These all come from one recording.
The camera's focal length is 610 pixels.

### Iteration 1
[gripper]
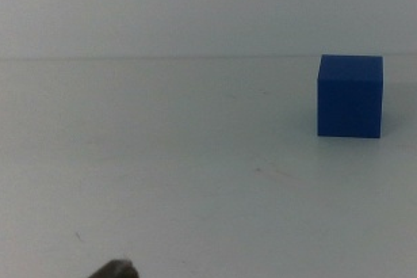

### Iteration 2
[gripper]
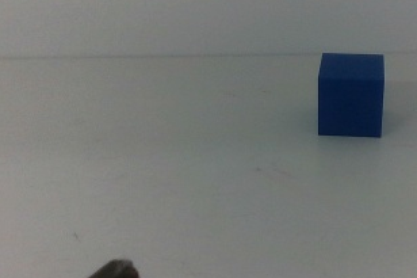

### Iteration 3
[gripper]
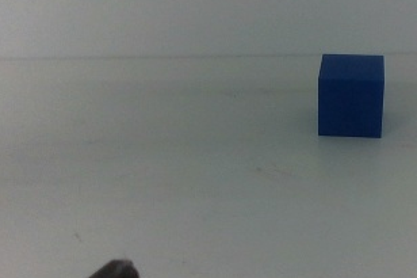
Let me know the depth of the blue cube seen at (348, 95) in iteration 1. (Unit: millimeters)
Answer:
468 millimetres
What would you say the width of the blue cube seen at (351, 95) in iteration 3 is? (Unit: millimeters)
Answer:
50 millimetres
